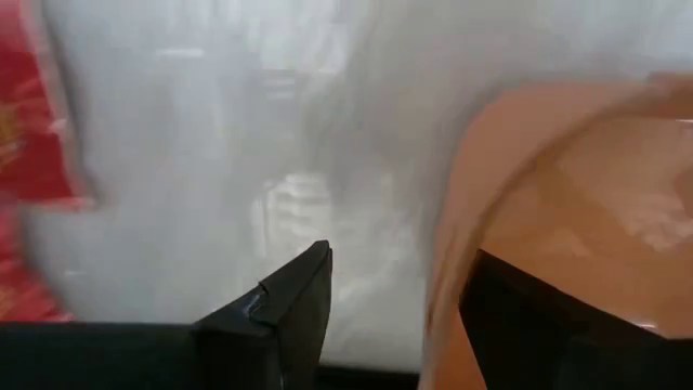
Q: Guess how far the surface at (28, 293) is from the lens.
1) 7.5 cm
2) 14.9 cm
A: 2)
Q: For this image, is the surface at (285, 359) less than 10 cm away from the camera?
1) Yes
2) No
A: 1)
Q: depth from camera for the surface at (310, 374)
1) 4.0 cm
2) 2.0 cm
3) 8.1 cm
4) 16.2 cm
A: 3)
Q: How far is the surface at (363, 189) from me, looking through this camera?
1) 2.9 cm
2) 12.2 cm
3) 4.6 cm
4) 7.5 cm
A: 2)
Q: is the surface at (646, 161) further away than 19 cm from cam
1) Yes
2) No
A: 2)
